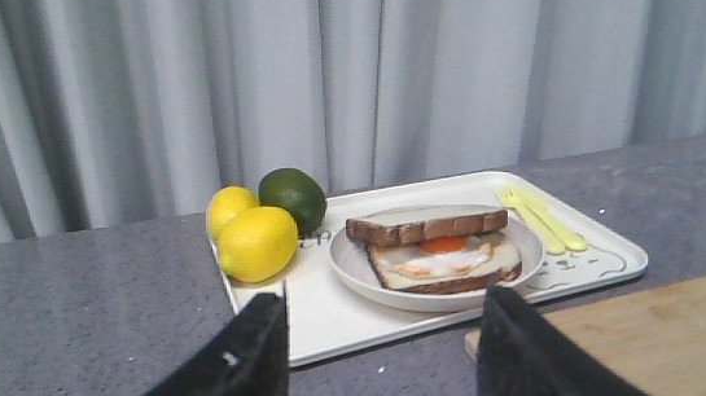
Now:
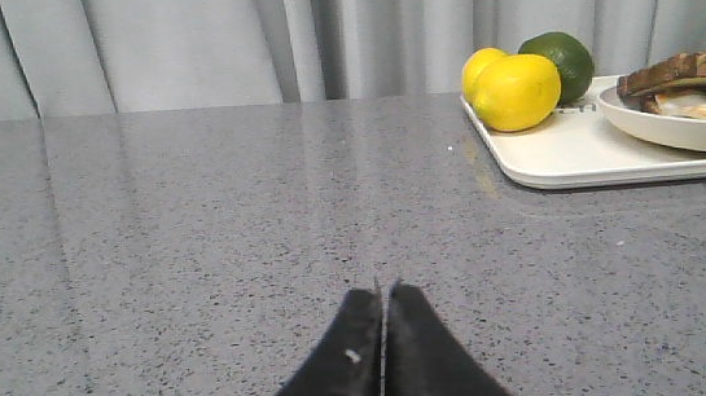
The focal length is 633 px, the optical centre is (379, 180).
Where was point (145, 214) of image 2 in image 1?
out of view
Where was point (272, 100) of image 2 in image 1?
[0, 238]
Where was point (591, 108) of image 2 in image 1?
[327, 238]
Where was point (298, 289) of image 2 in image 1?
out of view
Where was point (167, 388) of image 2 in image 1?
out of view
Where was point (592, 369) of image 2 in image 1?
out of view
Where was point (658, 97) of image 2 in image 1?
[377, 251]
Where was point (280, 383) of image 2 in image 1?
out of view
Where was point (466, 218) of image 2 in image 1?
out of view
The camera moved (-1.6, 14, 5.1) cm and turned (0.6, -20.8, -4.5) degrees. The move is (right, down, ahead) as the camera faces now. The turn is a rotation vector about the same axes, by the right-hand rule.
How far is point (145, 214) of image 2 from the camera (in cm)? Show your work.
Same point in image 1: out of view, so can't triangulate
Estimated depth ≈ 44.4 cm
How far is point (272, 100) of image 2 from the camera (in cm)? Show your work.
Same point in image 1: (0, 238)
Lens distortion: small
Without the rotation = (0, 238) rotated by (-0.6, 20.8, 4.5) degrees = (263, 219)
Disparity in y = 219 - 100 = 119 px
Pixels from centre = 219 - 180 = 39 px
Depth = (focal length * move down - pixels from centre * move ahead) / disparity = (633 * 14 - 39 * 5.1) / 119 = (8862 - 198.9) / 119 = 8663.1 / 119 = 72.8 cm
